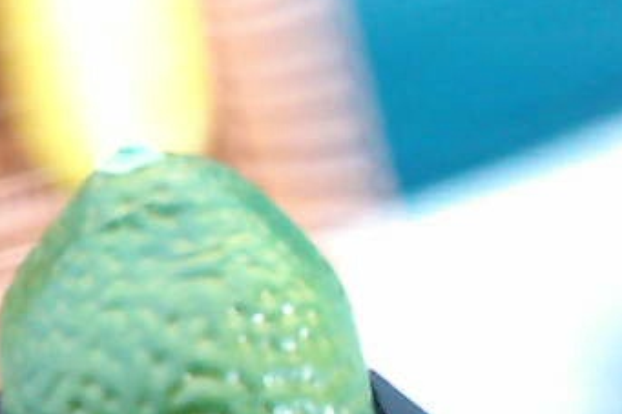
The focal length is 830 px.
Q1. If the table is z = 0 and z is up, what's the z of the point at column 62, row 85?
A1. 3.4 centimetres

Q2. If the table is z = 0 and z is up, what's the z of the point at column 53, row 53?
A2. 3.4 centimetres

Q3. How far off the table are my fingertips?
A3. 14.6 centimetres

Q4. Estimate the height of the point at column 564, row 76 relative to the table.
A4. 0.0 centimetres

